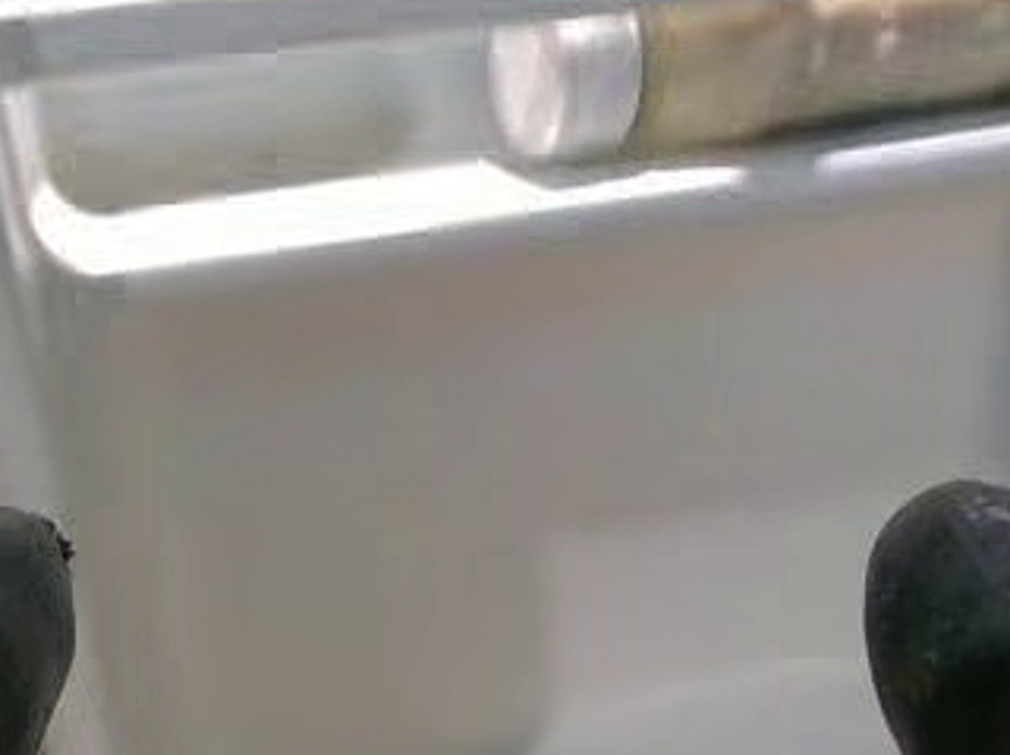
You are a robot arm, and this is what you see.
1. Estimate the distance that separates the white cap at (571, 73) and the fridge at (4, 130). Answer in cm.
approximately 10.5 centimeters
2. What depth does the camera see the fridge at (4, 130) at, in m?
approximately 0.216 meters
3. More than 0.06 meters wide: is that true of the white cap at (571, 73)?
no
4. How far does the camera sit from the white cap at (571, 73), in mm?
approximately 242 millimeters
